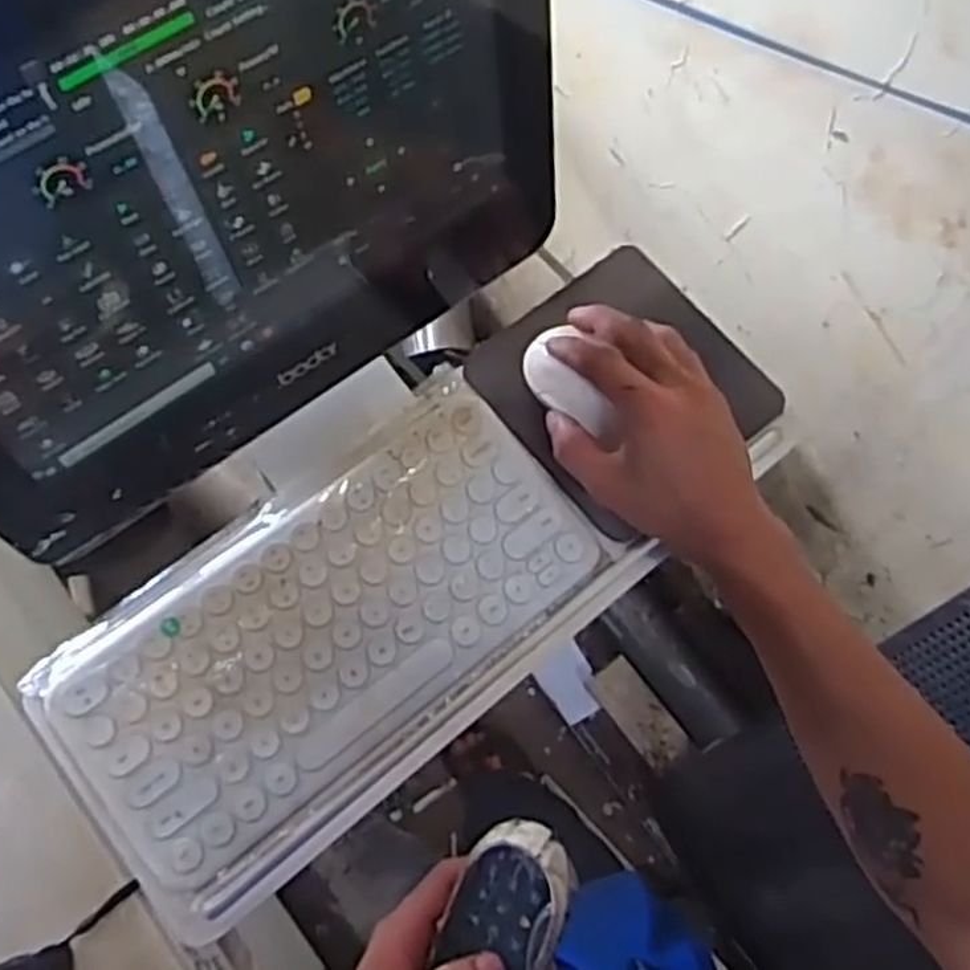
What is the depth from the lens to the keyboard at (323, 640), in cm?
52.3
